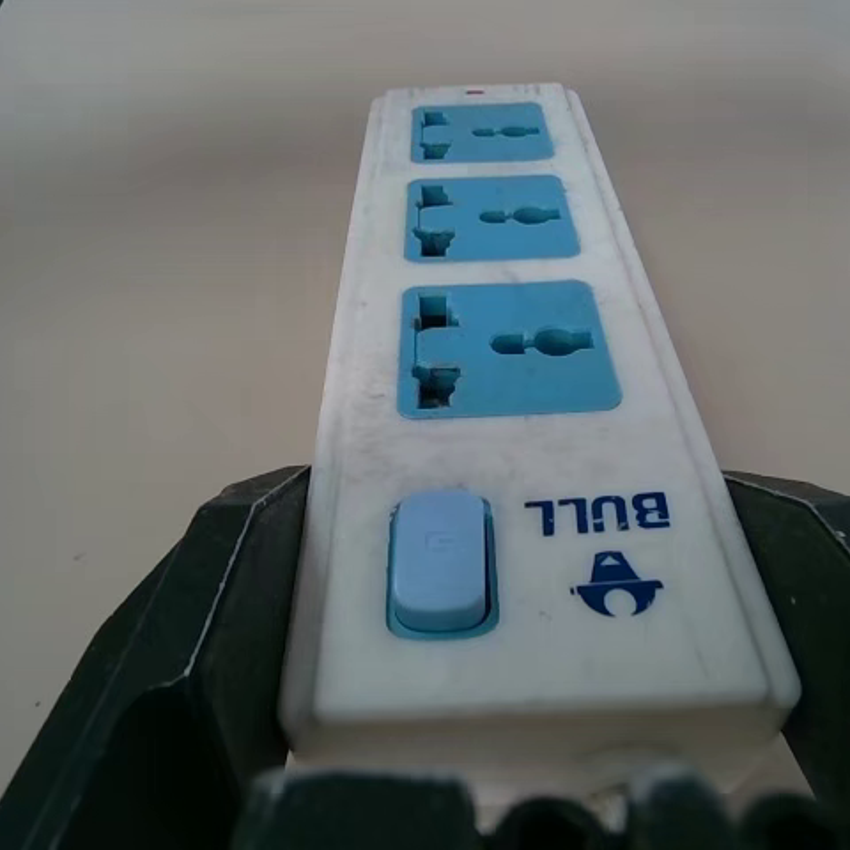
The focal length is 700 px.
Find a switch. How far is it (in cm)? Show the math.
Location: (438, 571)
Edge pixels: (392, 561), (486, 561)
Span in the image = 486 - 392 = 94 px
Real span ≈ 1.0 cm
Distance from the camera = focal length · real span / span in the image = 700 · 1.0 / 94 = 7.4 cm
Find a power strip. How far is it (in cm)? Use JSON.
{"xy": [532, 610], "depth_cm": 7.7}
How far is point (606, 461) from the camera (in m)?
0.090
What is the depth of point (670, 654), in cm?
7.3
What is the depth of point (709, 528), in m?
0.083
